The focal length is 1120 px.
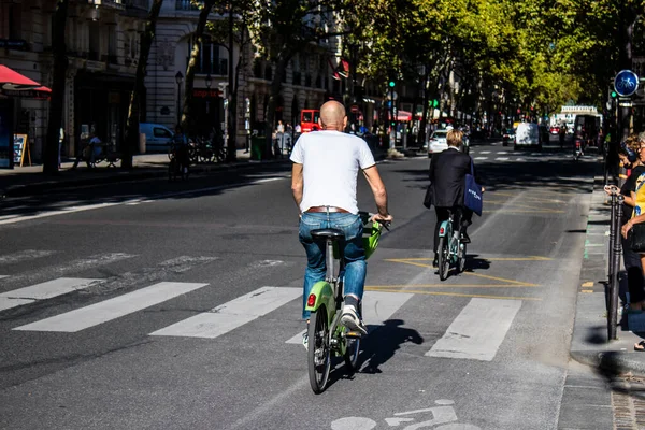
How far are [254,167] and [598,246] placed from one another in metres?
28.7

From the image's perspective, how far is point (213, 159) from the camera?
4450cm

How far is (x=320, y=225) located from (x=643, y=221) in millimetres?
2792

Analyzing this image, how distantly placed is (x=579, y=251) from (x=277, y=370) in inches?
366

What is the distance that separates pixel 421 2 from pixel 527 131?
29801mm

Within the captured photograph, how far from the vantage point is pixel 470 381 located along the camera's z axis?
23.8 feet

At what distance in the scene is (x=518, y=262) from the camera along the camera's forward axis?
1431 centimetres

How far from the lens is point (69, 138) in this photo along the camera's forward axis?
152ft

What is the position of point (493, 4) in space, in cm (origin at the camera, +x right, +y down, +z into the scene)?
(1070, -1311, 7006)

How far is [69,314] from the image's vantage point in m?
9.52

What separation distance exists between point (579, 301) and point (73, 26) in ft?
129

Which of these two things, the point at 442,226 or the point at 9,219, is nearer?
the point at 442,226

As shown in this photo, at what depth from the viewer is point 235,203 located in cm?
2253

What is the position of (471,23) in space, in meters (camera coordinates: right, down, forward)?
(8.87, -11.43, 66.88)

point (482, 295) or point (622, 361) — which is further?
point (482, 295)

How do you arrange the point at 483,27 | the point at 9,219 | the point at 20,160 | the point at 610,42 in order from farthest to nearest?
1. the point at 483,27
2. the point at 610,42
3. the point at 20,160
4. the point at 9,219

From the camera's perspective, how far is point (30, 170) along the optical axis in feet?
110

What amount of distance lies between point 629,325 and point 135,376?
408 cm

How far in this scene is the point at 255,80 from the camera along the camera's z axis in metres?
69.2

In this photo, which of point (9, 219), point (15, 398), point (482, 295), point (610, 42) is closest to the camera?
point (15, 398)

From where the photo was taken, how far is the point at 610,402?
6.79 metres

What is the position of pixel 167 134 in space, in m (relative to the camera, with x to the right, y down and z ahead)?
(-7.53, -3.88, 54.41)
